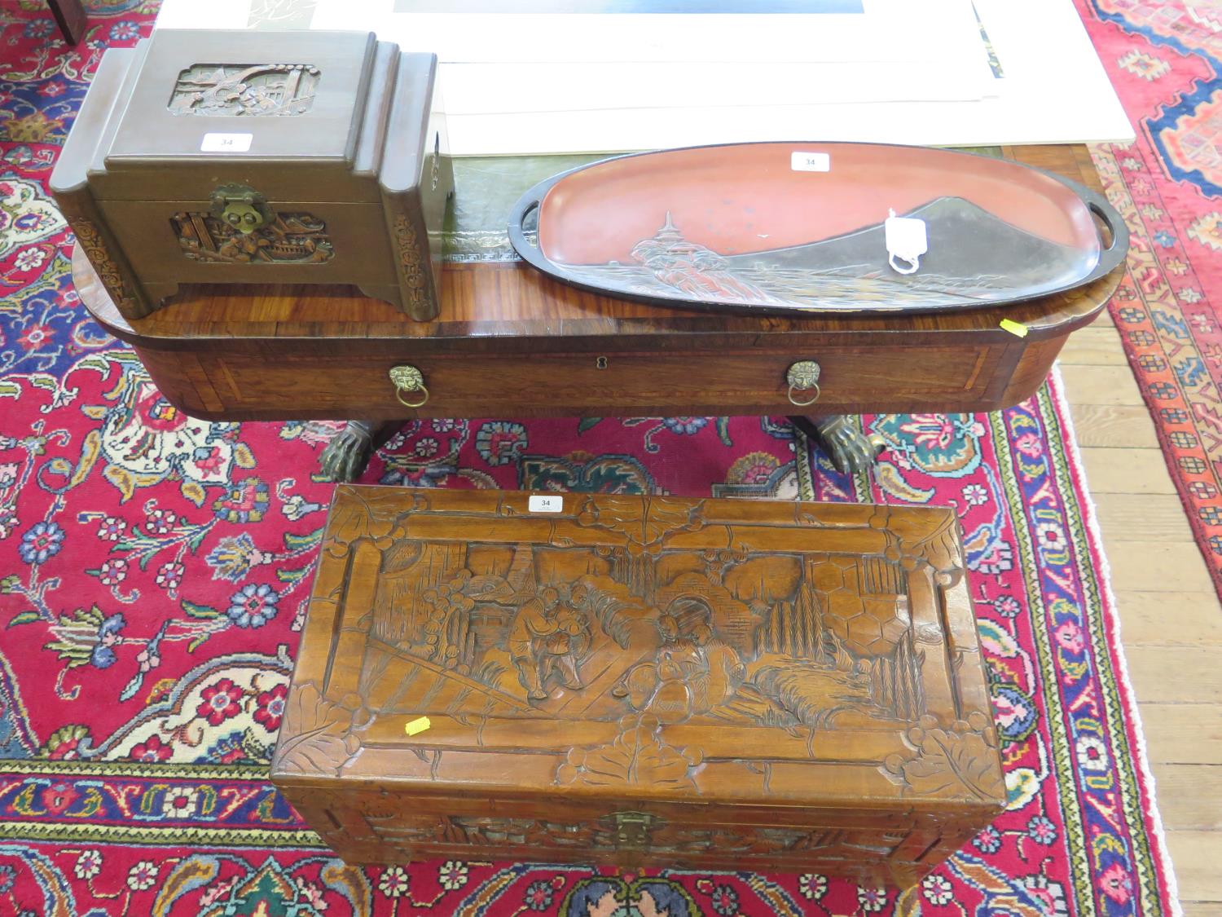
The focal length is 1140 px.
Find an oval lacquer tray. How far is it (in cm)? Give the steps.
Pixel: (813, 227)
Opposite edges: (510, 222), (1126, 231)
Span in pixels = √((1126 - 510)² + (231 - 222)²) = 616 px
Physical span ≈ 63.7 cm
Depth = focal length × physical span / span in pixels = 1140 × 63.7 / 616 = 117.9 cm
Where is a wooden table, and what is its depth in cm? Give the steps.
Pixel: (572, 344)
Opposite edges: (117, 337), (1100, 307)
Span in pixels = √((1100 - 117)² + (337 - 307)²) = 983 px
Physical span ≈ 100.2 cm
Depth = focal length × physical span / span in pixels = 1140 × 100.2 / 983 = 116.2 cm
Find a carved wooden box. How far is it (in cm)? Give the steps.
Pixel: (638, 681)
Opposite edges: (296, 669), (986, 699)
Span in pixels = √((986 - 296)² + (699 - 669)²) = 691 px
Physical span ≈ 66.5 cm
Depth = focal length × physical span / span in pixels = 1140 × 66.5 / 691 = 109.7 cm
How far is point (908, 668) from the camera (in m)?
1.088
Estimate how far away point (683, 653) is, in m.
1.098
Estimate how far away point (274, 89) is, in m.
1.043
